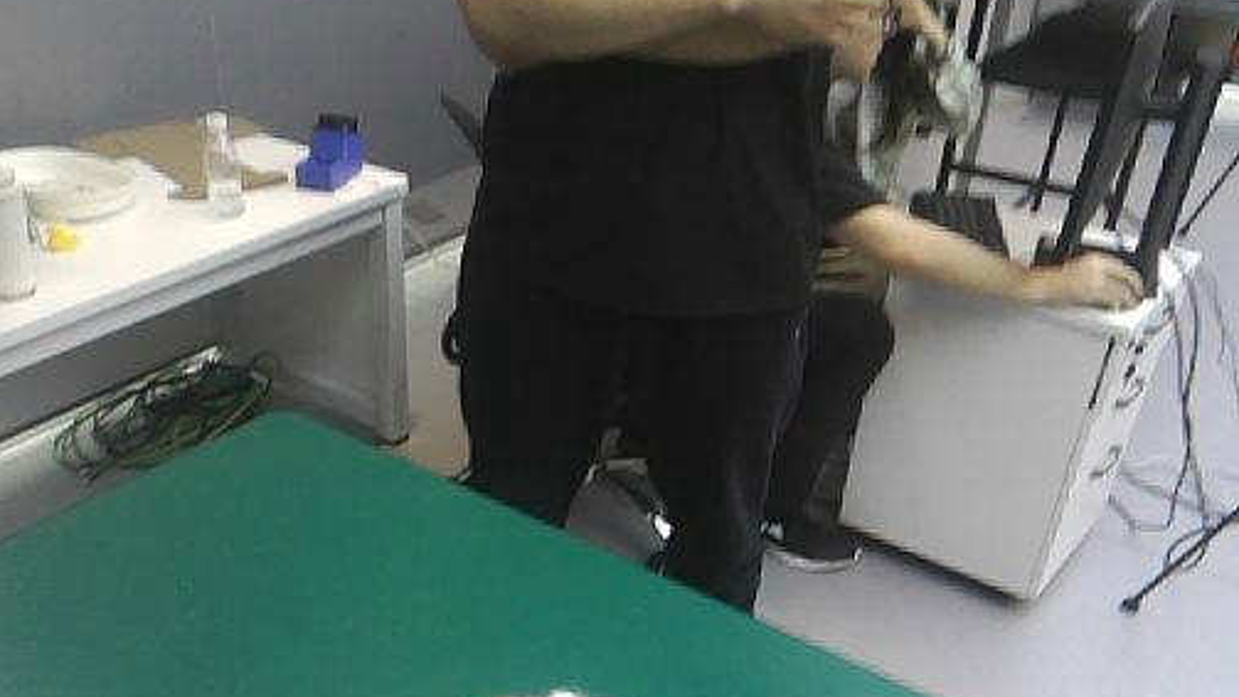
**Question:** What's the minimum gripper opening that fits around the T-shirt at (651, 188)?
**Answer:** Around 0.9 feet

**Question:** Determine the length of the T-shirt at (651, 188).
**Answer:** Around 1.2 feet

